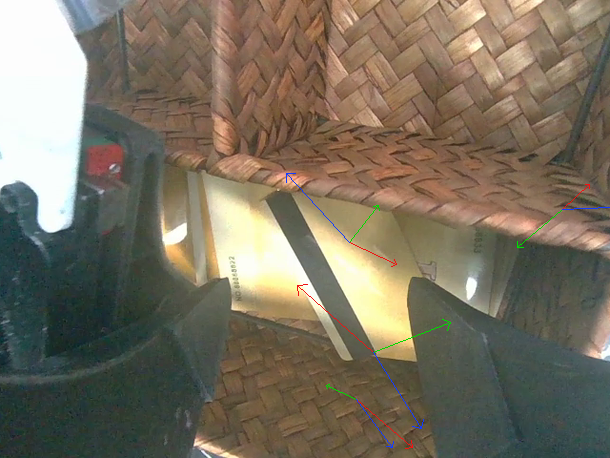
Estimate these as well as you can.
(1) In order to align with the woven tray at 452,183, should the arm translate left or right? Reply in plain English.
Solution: That's right.
